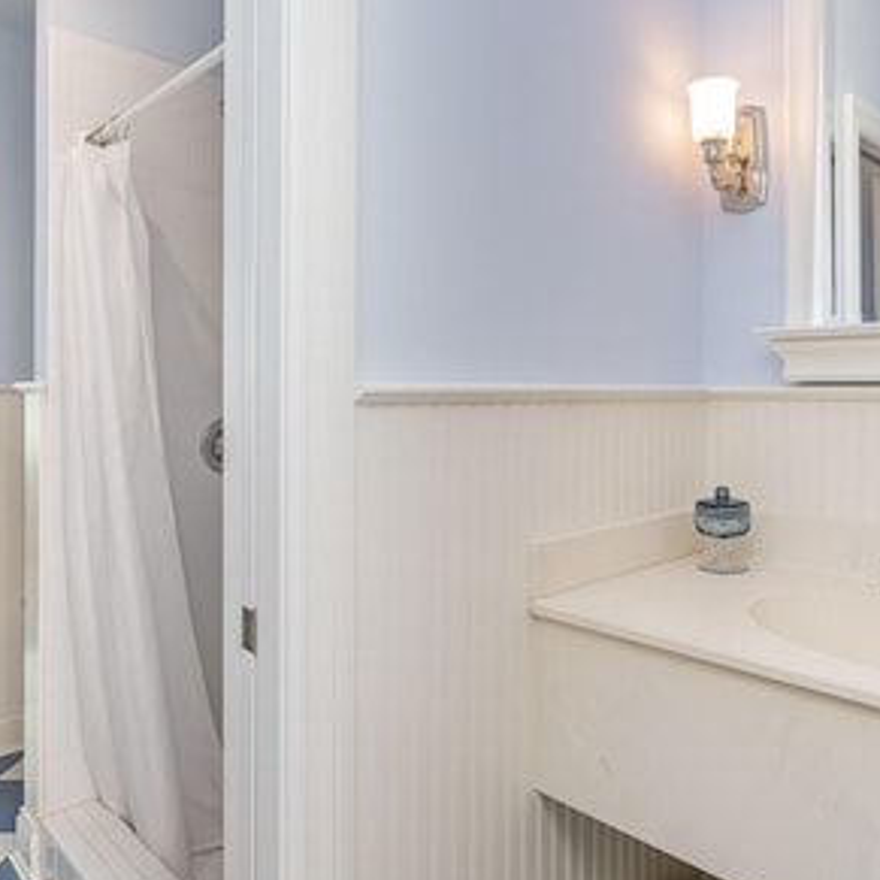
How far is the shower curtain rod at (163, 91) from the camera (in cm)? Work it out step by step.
Opposite edges: (89, 145), (225, 53)
True span ≈ 39.2 cm
Apparent span = √((225 − 89)² + (145 − 53)²) = 164 px
Focal length ≈ 760 px
Depth = focal length × true span ÷ apparent span = 760 × 39.2 ÷ 164 = 181.7 cm
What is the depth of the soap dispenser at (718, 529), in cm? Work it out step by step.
Opposite edges: (722, 485), (722, 574)
True span ≈ 17.3 cm
Apparent span = 574 − 485 = 89 px
Depth = focal length × true span ÷ apparent span = 760 × 17.3 ÷ 89 = 147.7 cm
